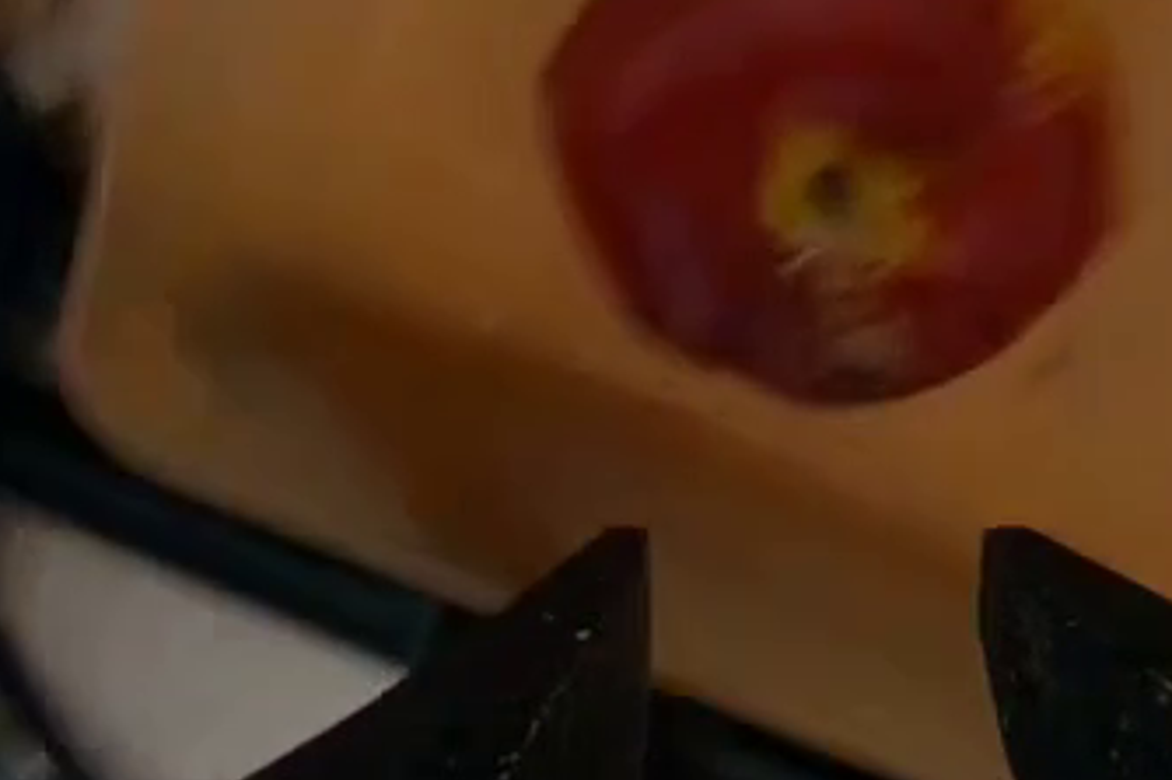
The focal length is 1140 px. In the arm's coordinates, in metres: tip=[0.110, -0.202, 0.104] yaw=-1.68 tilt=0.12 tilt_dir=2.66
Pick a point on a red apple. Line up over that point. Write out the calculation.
Red apple: pixel (830, 166)
Where the gripper would land: (819, 394)
Offset right in the image ≈ 0.001 m
Offset up in the image ≈ 0.031 m
Image right, in the arm's axes = (cos(yaw), sin(yaw)) = (cos(-1.68), sin(-1.68)) = (-0.109, -0.994)
Image up, in the arm's axes = (-sin(yaw), cos(yaw)) = (0.994, -0.109)
Move = offset right × image right + offset up × image up = 0.001 × (-0.109, -0.994) + 0.031 × (0.994, -0.109) = (0.031, -0.004) m
New position = tip + move = (0.110, -0.202) + (0.031, -0.004) = (0.141, -0.206) m
Length of the move = √(0.031² + (-0.004)²) = 0.031 m
Already lined up (within 0.02 m)? 0.031 ≥ 0.02, so no
